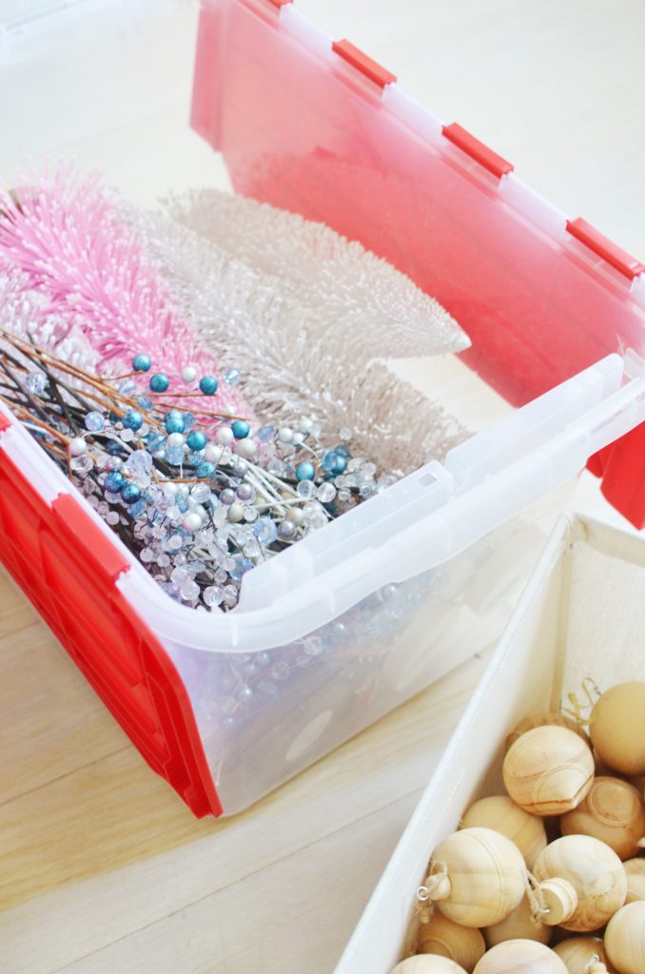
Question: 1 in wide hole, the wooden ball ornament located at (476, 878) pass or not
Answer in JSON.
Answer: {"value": false}

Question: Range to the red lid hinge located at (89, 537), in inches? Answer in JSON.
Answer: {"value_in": 40.0}

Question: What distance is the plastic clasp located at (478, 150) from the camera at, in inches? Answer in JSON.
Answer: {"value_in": 49.4}

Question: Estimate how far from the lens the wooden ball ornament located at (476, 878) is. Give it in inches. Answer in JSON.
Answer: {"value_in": 38.5}

